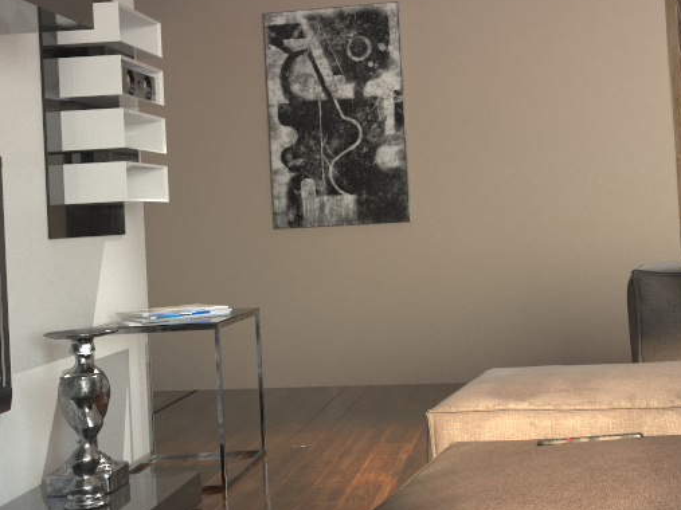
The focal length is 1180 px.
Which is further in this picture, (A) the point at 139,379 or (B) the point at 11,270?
(A) the point at 139,379

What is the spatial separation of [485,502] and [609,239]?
4.22 m

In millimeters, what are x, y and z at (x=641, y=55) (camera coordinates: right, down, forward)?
(1521, -1011, 5822)

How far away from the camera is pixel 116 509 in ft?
11.4

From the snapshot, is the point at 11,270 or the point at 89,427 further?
the point at 11,270

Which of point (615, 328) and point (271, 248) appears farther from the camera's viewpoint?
point (271, 248)

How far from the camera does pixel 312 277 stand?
644 centimetres

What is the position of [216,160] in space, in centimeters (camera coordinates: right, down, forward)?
(-67, -52, 659)

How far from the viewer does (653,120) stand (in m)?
5.82

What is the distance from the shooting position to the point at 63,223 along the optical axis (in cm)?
413

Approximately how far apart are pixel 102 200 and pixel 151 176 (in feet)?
1.50

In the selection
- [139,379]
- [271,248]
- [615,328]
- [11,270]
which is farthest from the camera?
[271,248]

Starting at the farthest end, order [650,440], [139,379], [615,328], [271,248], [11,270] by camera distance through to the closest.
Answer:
[271,248], [615,328], [139,379], [11,270], [650,440]

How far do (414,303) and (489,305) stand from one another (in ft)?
1.33

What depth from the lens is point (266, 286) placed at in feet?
21.4

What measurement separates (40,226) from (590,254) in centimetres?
298

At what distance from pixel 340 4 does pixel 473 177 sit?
1181 millimetres

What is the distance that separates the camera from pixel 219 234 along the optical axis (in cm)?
660

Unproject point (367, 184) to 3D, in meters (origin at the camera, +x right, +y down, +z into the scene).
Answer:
(0.14, -0.37, 6.29)

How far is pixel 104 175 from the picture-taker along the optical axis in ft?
13.5

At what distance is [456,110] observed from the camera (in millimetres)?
6147

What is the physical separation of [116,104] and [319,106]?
207cm

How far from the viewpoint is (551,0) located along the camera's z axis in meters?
5.96
